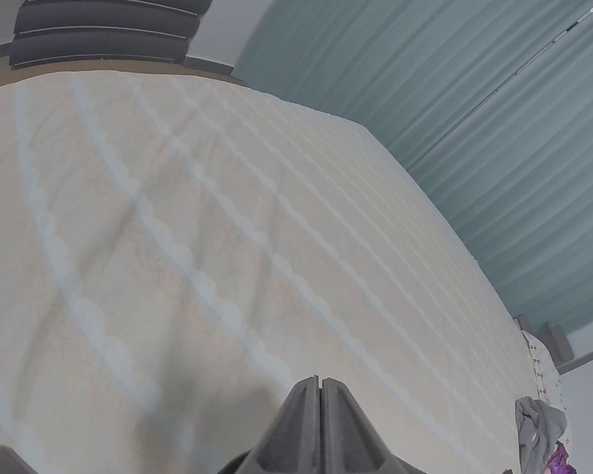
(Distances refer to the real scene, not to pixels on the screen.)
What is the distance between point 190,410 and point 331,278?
0.185m

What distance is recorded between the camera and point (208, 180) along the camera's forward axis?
0.238 meters

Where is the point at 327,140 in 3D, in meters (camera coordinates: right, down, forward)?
(0.075, -0.246, 0.566)

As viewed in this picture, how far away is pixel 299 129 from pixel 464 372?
593 millimetres

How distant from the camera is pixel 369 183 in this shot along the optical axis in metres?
0.541

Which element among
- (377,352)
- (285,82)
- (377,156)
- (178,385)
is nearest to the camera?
(178,385)

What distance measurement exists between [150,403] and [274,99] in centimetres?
63.6

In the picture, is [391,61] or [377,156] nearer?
[377,156]

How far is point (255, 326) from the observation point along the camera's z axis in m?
0.168

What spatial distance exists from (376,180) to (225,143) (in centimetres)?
44.1

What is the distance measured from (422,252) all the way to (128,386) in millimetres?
546

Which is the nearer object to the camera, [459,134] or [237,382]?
[237,382]

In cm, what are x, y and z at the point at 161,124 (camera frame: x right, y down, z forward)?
(-16.6, -13.9, 25.1)

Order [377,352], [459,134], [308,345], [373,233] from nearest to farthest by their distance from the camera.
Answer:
[308,345] < [377,352] < [373,233] < [459,134]

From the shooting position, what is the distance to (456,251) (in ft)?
2.411

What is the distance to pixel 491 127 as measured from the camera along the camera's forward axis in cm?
96.0

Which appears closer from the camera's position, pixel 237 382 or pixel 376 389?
pixel 237 382

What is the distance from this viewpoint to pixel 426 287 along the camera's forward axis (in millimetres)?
386

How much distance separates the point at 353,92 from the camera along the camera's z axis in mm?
1346

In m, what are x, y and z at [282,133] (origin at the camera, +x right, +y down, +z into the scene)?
(-0.028, -0.198, 0.427)

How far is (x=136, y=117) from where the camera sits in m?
0.234

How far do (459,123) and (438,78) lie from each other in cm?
29.0

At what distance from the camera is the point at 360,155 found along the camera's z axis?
2.214 feet
